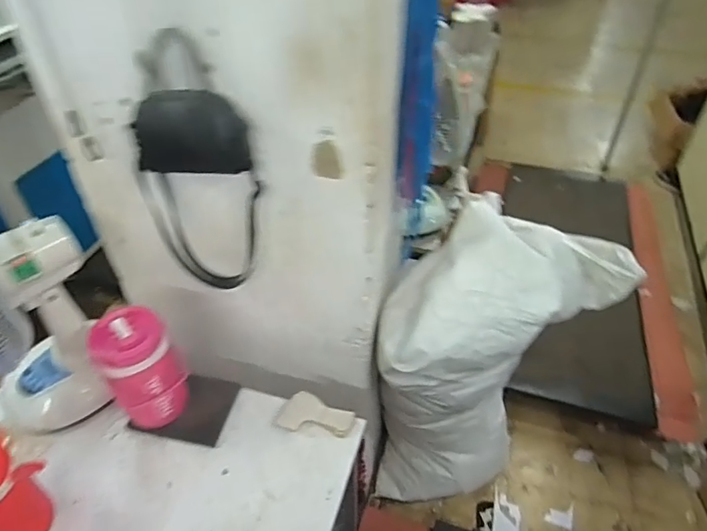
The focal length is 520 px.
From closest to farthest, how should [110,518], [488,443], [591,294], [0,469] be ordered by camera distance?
[0,469], [110,518], [591,294], [488,443]

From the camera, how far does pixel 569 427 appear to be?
6.152 ft

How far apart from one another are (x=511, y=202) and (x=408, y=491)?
68.02 inches

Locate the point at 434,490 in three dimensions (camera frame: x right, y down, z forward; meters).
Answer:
(0.257, 0.718, 1.652)

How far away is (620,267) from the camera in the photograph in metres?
1.195

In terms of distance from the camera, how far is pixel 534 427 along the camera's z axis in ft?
6.177

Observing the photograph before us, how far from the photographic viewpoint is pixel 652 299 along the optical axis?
2099 millimetres

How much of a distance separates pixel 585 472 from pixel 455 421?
1.933 ft

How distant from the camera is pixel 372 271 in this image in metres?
1.058

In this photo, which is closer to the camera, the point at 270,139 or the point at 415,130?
the point at 270,139

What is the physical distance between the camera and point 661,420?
6.156ft

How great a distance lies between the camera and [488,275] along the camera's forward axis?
1.053m

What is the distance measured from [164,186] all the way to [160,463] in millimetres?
553

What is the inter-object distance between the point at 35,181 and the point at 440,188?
158.0cm

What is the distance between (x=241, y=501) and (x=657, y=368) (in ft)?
5.335

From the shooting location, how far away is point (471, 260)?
106.8 centimetres

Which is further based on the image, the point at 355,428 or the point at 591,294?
the point at 591,294

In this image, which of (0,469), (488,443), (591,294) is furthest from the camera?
(488,443)

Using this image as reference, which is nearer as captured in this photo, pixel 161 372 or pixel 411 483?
pixel 161 372

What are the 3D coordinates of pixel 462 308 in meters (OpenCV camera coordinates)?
(0.224, 0.088, 1.061)

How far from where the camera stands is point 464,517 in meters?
1.677

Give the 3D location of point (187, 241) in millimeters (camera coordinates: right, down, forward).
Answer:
(-350, -50, 1090)

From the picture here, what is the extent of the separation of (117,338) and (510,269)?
30.62 inches
